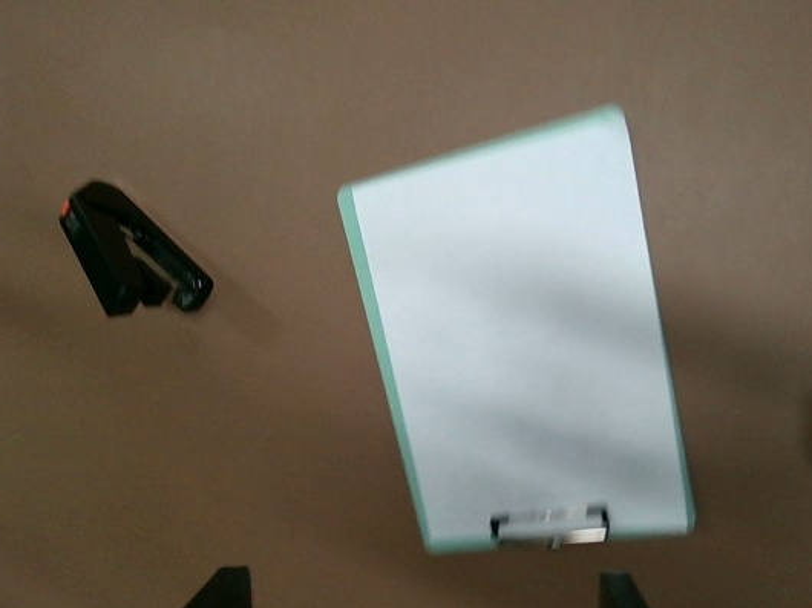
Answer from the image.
1. What is the depth value of the clipboard located at x=501, y=253?
44.0 centimetres
2. teleop check: sideways distance from claw to the clipboard located at x=501, y=253?
3.7 centimetres to the right
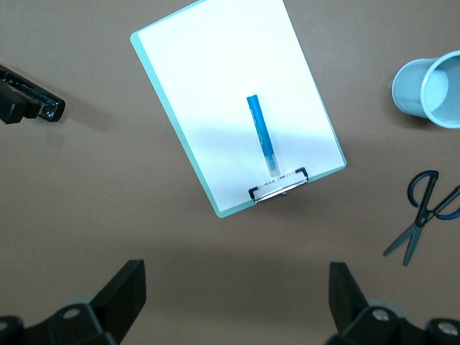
3. What is the depth value of the blue marker located at x=253, y=100?
45.5 centimetres
4. teleop check: sideways distance from claw to the blue marker located at x=253, y=100?
0.2 centimetres to the right
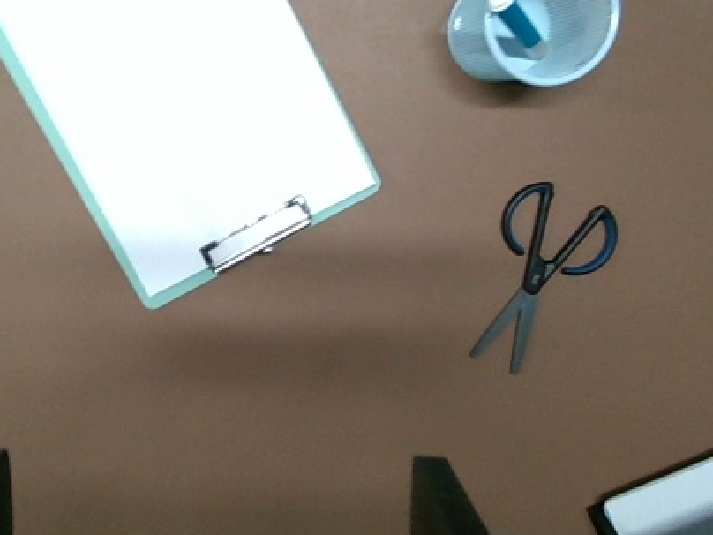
5. What is the depth value of the clipboard located at x=138, y=18?
53.9 centimetres
6. teleop check: sideways distance from claw to the clipboard located at x=138, y=18?
8.3 centimetres to the left
